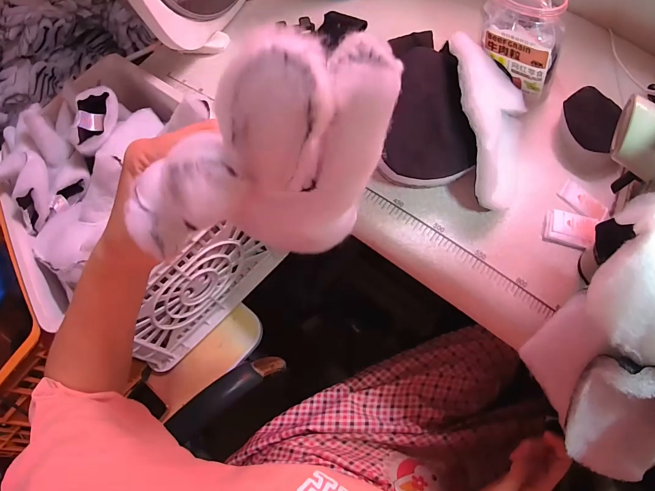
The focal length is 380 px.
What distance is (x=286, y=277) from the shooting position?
1.161 metres

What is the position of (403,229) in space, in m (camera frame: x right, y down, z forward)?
(0.077, -0.015, 0.376)

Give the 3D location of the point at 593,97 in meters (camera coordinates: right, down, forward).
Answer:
(0.335, -0.164, 0.352)

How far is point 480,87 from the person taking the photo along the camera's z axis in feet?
1.072

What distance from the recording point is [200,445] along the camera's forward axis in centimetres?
93.5

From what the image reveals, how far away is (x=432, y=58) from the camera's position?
373 millimetres

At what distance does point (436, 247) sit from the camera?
36.5cm

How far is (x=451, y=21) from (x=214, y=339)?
630mm

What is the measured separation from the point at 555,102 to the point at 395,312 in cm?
72.1

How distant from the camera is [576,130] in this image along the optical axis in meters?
0.341

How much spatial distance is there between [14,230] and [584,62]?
2.925 feet

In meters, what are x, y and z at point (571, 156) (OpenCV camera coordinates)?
(0.291, -0.091, 0.367)

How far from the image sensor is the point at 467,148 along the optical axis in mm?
350

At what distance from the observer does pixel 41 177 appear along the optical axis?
441 mm

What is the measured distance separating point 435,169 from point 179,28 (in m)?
0.430

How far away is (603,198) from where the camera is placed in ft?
1.098
